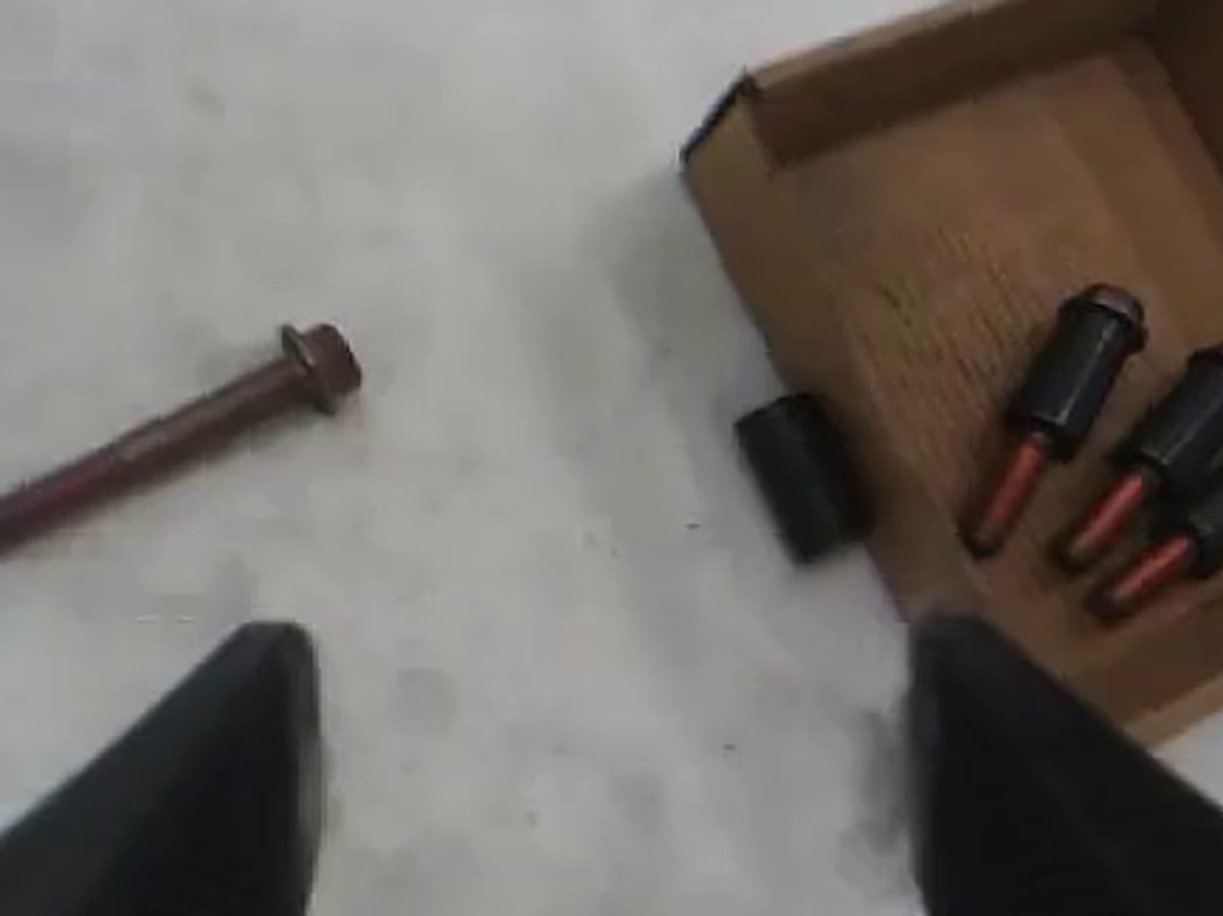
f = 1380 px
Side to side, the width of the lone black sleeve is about 2.1 centimetres.
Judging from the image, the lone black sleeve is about 3.4 centimetres long.
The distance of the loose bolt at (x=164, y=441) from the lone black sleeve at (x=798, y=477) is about 12.5 centimetres.
